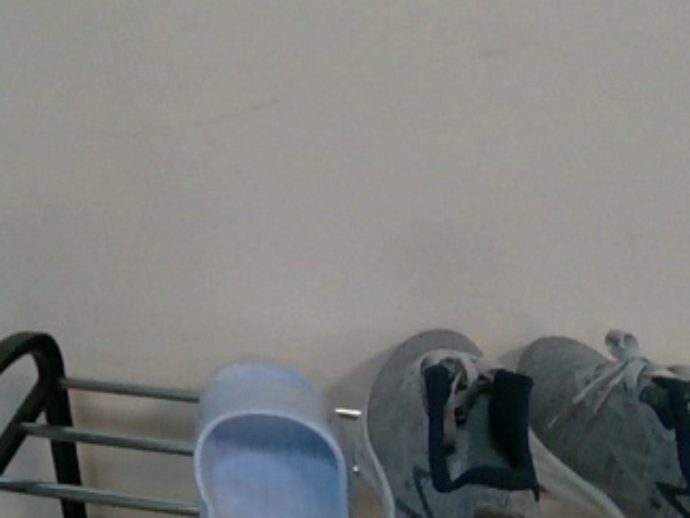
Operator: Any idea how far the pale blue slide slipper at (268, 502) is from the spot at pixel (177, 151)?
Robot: 23.7cm
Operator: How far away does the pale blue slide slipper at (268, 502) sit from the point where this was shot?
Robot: The camera is 47.4cm from the pale blue slide slipper at (268, 502).
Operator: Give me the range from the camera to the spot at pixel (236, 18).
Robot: About 52.4cm.
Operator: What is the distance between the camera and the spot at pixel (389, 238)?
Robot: 57.9cm or so.
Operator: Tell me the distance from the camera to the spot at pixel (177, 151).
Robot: 56.1cm from the camera.
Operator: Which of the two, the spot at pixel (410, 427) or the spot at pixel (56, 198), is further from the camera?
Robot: The spot at pixel (56, 198) sits farther back.
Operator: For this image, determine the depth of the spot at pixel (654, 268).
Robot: Its depth is about 57.9cm.
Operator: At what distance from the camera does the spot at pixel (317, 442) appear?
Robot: Its depth is about 50.7cm.
